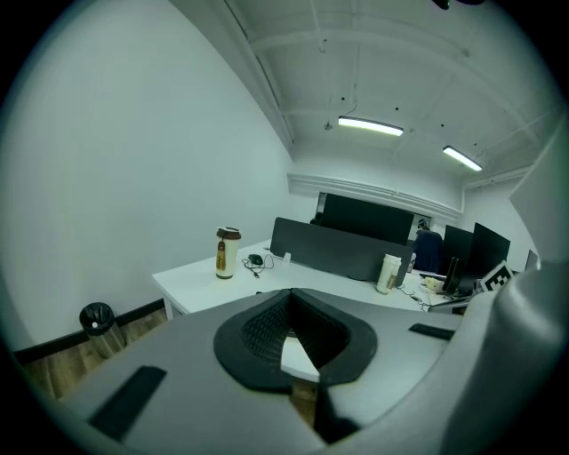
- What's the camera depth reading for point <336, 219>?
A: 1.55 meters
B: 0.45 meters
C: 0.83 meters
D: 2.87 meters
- C
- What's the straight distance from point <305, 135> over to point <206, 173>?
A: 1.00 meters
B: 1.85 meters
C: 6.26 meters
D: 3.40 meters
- D
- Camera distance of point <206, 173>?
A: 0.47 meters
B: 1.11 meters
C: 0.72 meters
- B
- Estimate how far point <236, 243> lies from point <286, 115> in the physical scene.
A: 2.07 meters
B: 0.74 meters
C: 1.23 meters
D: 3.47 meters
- D
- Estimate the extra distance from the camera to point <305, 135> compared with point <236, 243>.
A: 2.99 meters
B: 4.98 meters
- A
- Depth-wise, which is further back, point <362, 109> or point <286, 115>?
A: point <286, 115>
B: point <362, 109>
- A
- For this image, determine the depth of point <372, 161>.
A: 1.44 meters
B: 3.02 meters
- B
